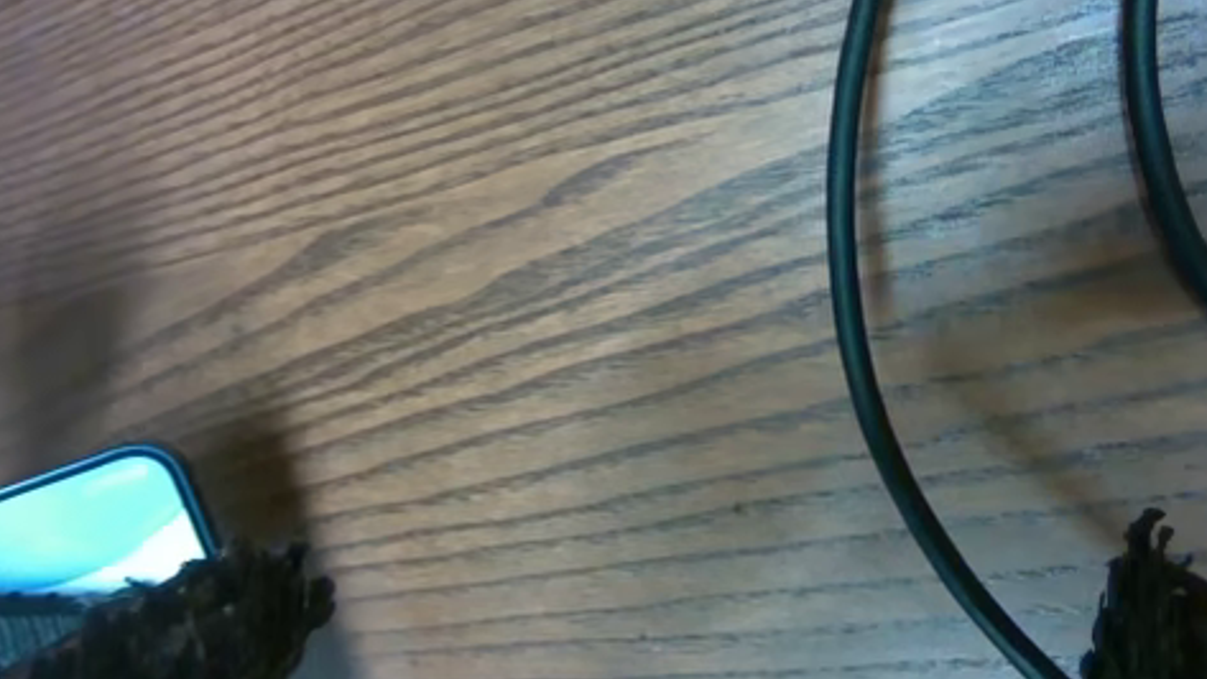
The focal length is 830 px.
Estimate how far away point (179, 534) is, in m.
0.181
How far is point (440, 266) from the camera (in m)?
0.186
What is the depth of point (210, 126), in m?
0.207
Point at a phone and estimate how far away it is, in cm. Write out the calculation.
Pixel: (93, 529)
Edges: (28, 481), (68, 594)
Apparent size = √((68 - 28)² + (594 - 481)²) = 120 px
Actual size ≈ 2.6 cm
Depth = focal length · actual size / apparent size = 830 · 2.6 / 120 = 18.0 cm
